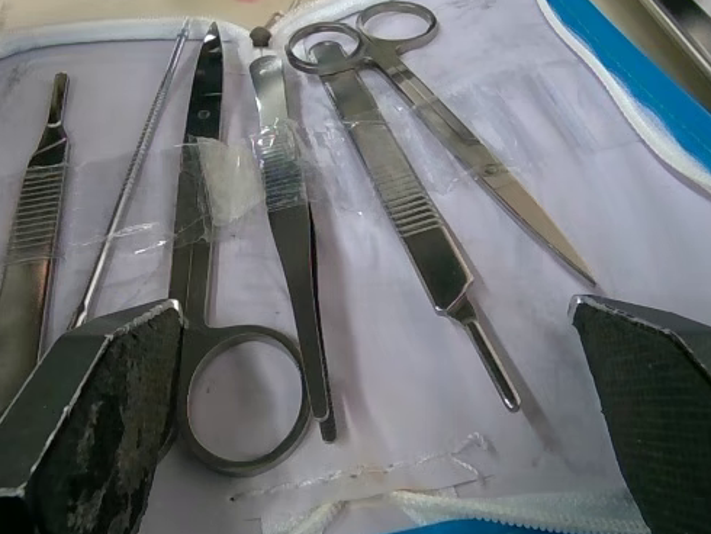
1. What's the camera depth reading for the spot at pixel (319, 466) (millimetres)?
That's 91 millimetres.
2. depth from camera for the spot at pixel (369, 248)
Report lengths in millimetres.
118 millimetres or so.
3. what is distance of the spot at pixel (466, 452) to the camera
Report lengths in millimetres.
Maybe 92 millimetres.
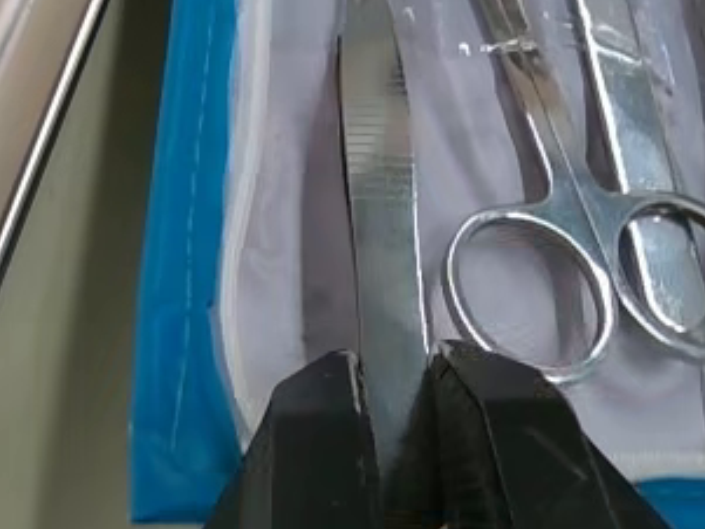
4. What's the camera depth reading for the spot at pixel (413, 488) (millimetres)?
That's 93 millimetres.
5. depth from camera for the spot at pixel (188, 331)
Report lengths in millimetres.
109 millimetres or so.
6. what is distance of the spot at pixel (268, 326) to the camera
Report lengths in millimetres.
Maybe 111 millimetres.
